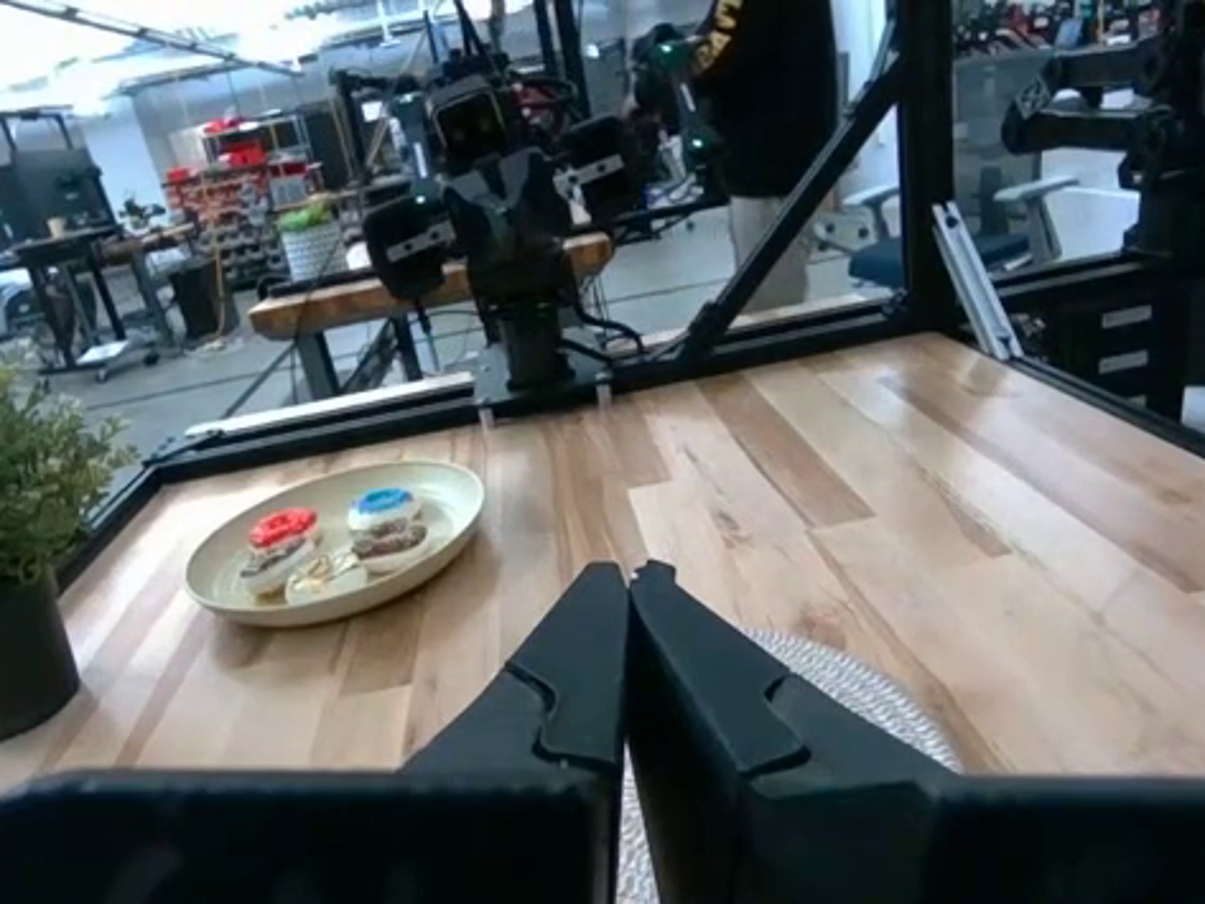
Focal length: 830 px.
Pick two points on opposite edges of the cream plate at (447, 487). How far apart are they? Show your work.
Real size ~ 19.4 cm
Opposite edges: (190, 588), (481, 504)
Size in the image = sqrt((481 - 190)**2 + (588 - 504)**2) = 303 px
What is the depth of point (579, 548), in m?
0.521
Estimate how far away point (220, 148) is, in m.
3.906
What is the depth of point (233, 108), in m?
3.911
